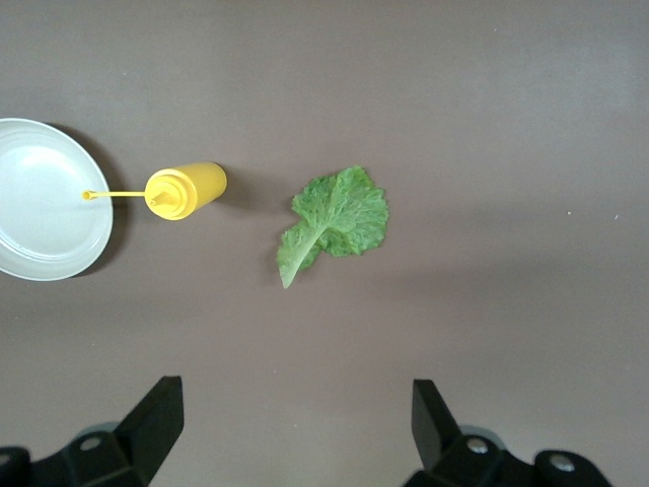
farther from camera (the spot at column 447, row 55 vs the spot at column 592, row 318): The spot at column 592, row 318
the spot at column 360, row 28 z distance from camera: 45.8 centimeters
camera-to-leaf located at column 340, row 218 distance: 49.4 centimeters
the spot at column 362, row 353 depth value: 56.3 centimeters
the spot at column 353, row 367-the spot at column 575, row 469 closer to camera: The spot at column 575, row 469
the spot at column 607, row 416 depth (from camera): 59.6 centimeters
